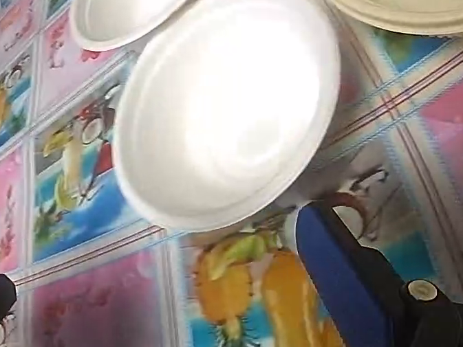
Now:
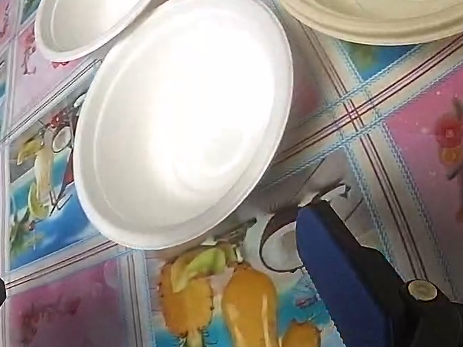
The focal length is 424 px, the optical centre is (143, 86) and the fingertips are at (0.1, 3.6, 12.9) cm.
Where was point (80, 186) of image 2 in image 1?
[121, 172]
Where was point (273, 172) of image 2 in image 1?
[315, 159]
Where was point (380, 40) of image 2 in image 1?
[416, 29]
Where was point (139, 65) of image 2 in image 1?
[178, 57]
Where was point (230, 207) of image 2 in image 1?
[270, 195]
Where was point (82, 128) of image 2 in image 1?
[121, 117]
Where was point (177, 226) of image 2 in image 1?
[218, 212]
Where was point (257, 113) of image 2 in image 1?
[300, 104]
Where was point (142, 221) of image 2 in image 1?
[182, 208]
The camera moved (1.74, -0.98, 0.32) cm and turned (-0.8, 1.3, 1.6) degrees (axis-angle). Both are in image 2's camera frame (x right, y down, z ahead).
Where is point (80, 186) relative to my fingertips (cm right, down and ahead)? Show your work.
Match in image 1: (121, 172)
Lens distortion: small
With the camera's turn undone = (121, 172) rotated by (0.8, -1.3, -1.6) degrees = (114, 167)
Parallax in x = 114 - 80 = 34 px
Pixels from centre = 114 - 143 = -29 px
Depth = (focal length · move right - pixels from centre · move ahead) / parallax = (424 · 1.74 - (-29) · 0.32) / 34 = (737.76 - (-9.28)) / 34 = 747.04 / 34 = 22.0 cm
Right of the camera = (x - centre x) · depth / focal length = (80 - 143) · 22.0 / 424 = -3.3 cm
Down from the camera = (y - centre y) · depth / focal length = (186 - 86) · 22.0 / 424 = 5.2 cm
From the fingertips = (right, down, depth) - fingertips = (-3.3, 5.2, 22.0) - (0.1, 3.6, 12.9) = (-3.4, 1.6, 9.1) cm
Between the fingers? no
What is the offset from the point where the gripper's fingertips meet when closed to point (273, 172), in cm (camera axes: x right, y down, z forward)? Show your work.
Match in image 1: (315, 159)
Lens distortion: too large to triangulate
Depth by eye ≈ 19.2 cm
Right of the camera ≈ 6.2 cm
Down from the camera ≈ 4.1 cm
From the fingertips = (right, down, depth) - fingertips = (6.2, 4.1, 19.2) - (0.1, 3.6, 12.9) = (6.1, 0.5, 6.3) cm
Between the fingers? no
